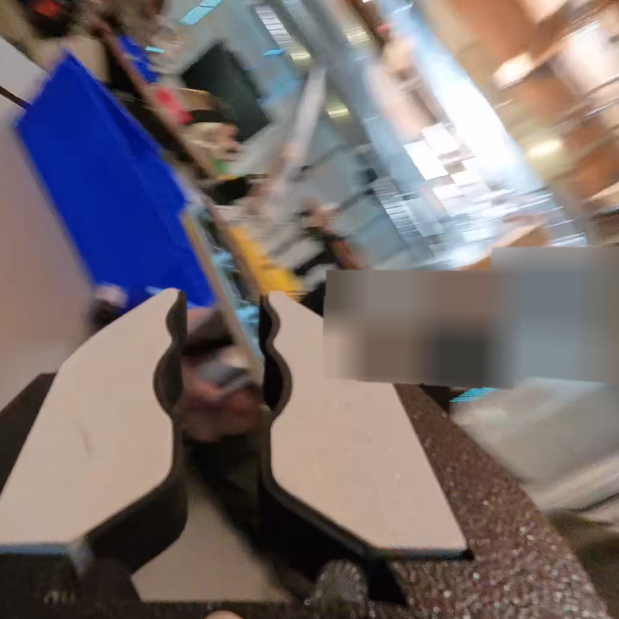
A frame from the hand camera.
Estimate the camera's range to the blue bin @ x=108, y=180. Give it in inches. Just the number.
16.5

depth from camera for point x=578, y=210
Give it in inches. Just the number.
151.4

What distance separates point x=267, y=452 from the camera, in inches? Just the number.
3.0

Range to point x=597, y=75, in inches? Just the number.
151.0

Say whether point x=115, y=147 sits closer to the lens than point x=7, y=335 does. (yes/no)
no

